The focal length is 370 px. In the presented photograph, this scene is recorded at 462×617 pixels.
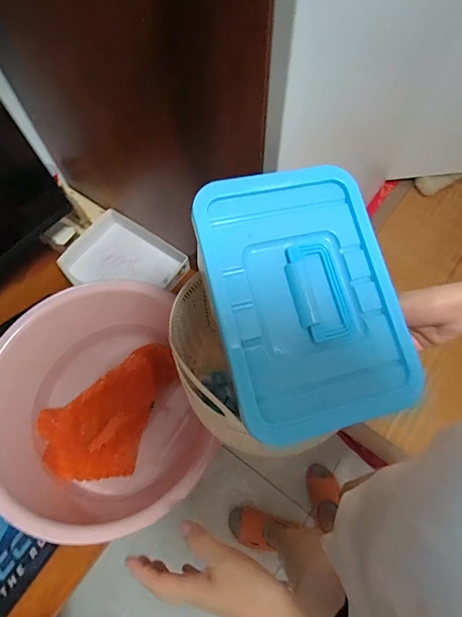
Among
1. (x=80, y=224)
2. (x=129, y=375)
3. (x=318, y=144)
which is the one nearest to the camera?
(x=129, y=375)

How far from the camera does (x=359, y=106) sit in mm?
1120

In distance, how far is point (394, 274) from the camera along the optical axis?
112.5 centimetres

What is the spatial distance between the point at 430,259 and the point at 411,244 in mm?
75

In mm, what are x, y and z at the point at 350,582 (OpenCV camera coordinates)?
(132, 301, 403)

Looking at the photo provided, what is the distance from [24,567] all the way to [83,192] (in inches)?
27.25

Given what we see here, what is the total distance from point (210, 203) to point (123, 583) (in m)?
1.367

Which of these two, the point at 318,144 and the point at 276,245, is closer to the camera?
the point at 276,245

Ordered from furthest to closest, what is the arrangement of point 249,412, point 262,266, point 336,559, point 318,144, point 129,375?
point 318,144 > point 129,375 > point 336,559 > point 262,266 > point 249,412

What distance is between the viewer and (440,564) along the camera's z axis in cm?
22.8

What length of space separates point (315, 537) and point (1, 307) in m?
0.772

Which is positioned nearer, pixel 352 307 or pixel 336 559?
pixel 352 307

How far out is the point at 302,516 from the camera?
1.236m

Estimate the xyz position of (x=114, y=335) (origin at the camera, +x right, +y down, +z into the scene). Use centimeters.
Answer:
(-20.0, 4.6, 63.0)

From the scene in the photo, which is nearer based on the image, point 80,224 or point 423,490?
point 423,490

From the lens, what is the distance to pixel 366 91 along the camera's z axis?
41.46 inches

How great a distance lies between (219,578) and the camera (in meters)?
0.331

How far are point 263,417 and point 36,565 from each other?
1.694 feet

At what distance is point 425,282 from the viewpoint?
1135 mm

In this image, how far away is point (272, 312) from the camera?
0.993 feet

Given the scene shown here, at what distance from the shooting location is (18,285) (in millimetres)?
705

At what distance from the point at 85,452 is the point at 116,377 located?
0.122 meters

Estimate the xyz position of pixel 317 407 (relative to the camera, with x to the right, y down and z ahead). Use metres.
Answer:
(0.068, 0.077, 0.286)
